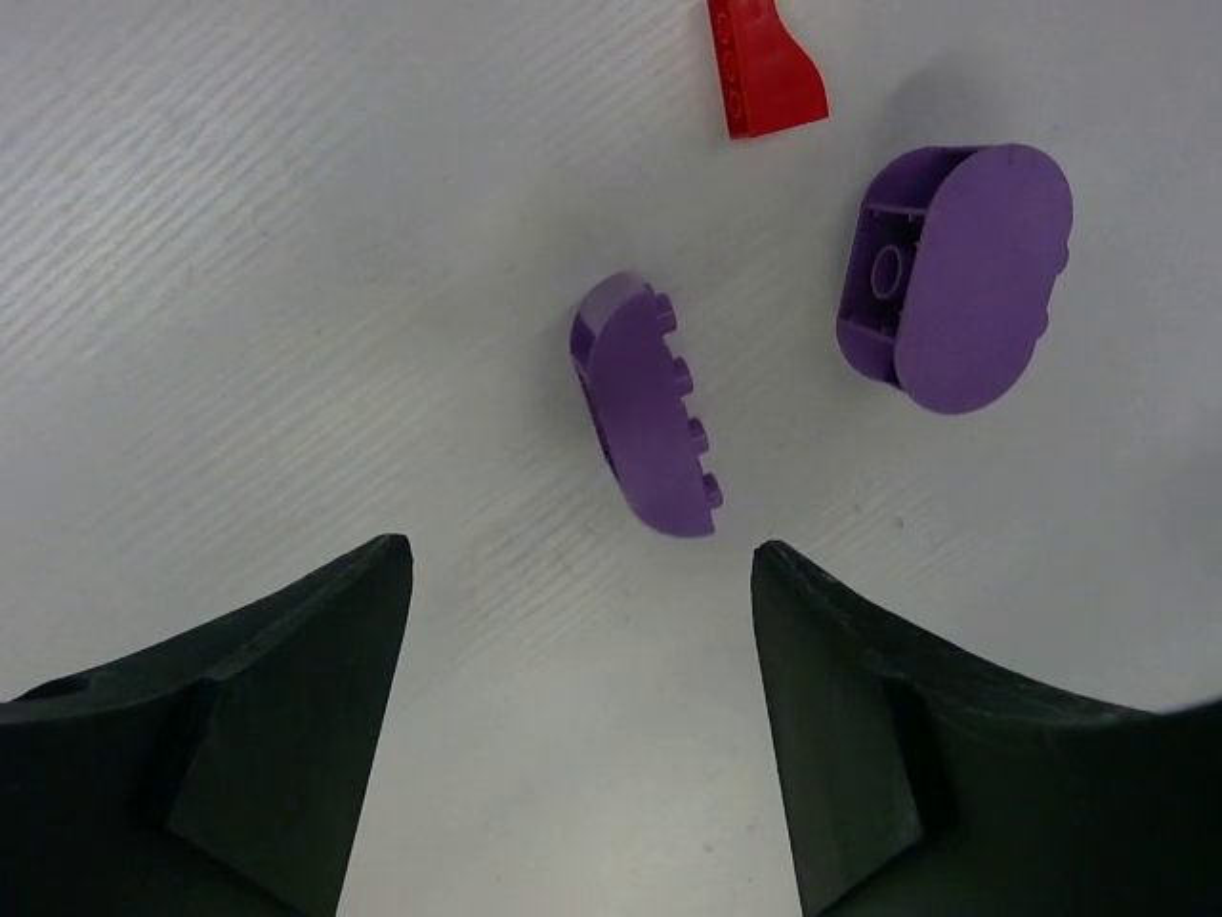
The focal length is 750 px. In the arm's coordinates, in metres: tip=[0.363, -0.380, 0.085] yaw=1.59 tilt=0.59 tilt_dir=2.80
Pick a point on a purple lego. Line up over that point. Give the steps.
Purple lego: at (634, 383)
Spot straight below the gripper: (534, 463)
Error right in the picture ≈ 0.020 m
Error up in the picture ≈ 0.029 m
Picture right, in the arm's axes = (cos(yaw), sin(yaw)) = (cos(1.59), sin(1.59)) = (-0.019, 1.000)
Picture up, in the arm's axes = (-sin(yaw), cos(yaw)) = (-1.000, -0.019)
Move = error right × picture right + error up × picture up = 0.020 × (-0.019, 1.000) + 0.029 × (-1.000, -0.019) = (-0.029, 0.019) m
Goal = tip + move = (0.363, -0.380) + (-0.029, 0.019) = (0.334, -0.361) m
Distance to move = √((-0.029)² + 0.019²) = 0.035 m
Lined up already (within 0.02 m)? 0.035 ≥ 0.02, so no
